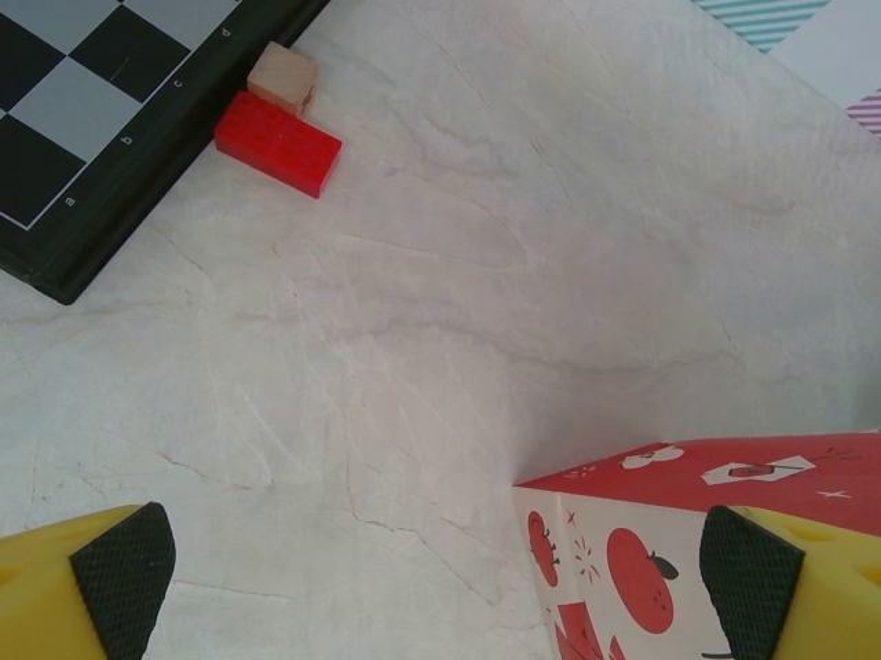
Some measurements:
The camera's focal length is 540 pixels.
Q: Ignoring the half of the frame that the part of the square chessboard at (97,124) is in, which half remains to look at, right or left?
A. right
B. left
A: A. right
Q: Is the pale tan wooden cube at (282,77)'s pixel x-coordinate less than half the image width?
A. no
B. yes
A: B. yes
Q: Which half, top or bottom, does the red plastic brick at (278,145) occupy after the frame is given a three-quarter turn clockwise?
A. bottom
B. top
A: A. bottom
Q: To centre the red plastic brick at (278,145) by trimming the frame, which side should I trim, right or left?
A. right
B. left
A: A. right
